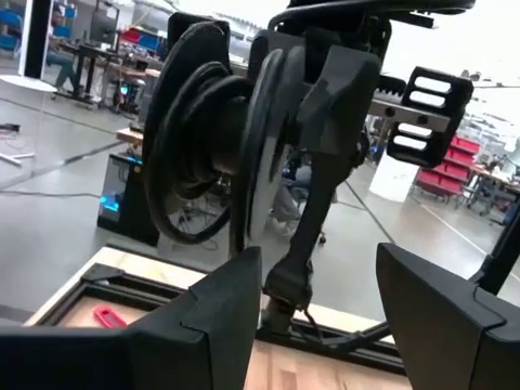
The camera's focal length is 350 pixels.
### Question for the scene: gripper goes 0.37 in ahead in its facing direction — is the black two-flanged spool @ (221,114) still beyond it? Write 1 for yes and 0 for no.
1

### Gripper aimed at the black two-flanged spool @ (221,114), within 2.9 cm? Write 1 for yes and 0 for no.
0

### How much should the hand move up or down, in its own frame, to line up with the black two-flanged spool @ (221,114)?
up: 1.6 in

